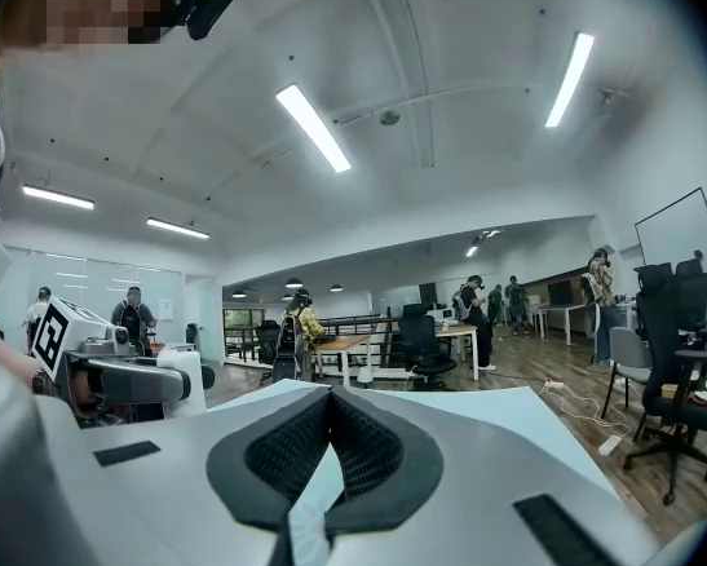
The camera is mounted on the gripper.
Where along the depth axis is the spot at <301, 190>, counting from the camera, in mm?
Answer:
3530
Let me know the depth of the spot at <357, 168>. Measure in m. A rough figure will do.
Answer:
3.16
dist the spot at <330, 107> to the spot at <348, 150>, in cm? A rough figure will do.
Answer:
77
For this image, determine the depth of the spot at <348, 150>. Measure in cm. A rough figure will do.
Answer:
276
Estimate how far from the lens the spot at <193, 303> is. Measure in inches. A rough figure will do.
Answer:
170
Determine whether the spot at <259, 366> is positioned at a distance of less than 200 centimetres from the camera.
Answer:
no
